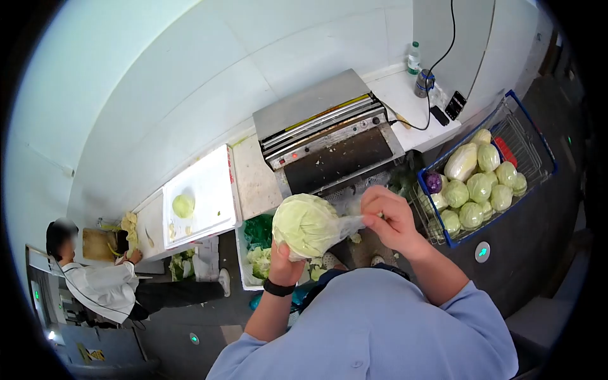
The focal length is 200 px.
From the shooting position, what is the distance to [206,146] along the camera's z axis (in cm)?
101.6

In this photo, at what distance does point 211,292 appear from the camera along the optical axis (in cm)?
121.3

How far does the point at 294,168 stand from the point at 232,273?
1.414 m

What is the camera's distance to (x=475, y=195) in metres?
0.567

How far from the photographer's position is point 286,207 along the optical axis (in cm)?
32.6

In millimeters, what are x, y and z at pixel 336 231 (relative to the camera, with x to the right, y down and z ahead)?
(57, 79, 322)

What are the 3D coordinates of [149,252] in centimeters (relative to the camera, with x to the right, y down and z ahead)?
(-110.8, 48.7, 102.5)

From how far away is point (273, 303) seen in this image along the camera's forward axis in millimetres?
342

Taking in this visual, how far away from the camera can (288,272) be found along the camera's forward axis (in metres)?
0.351

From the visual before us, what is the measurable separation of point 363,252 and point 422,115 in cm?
101.3

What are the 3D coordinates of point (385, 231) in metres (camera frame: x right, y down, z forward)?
(0.119, 0.066, 0.257)

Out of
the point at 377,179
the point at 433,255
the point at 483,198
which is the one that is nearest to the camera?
the point at 433,255

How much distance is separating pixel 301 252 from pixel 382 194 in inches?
6.18

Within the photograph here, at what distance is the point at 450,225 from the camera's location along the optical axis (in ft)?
2.050

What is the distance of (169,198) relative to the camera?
105.8 centimetres

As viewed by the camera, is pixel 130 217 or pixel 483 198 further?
pixel 130 217

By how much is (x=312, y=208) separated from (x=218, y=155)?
0.842 metres

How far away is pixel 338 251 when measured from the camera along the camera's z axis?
136.8cm

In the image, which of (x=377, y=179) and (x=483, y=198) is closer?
(x=483, y=198)

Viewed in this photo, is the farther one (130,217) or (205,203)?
(130,217)

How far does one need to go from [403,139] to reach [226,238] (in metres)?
1.727

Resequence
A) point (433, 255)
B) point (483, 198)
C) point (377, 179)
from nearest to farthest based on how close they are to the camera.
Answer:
point (433, 255) → point (483, 198) → point (377, 179)

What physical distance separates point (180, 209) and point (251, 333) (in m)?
0.771
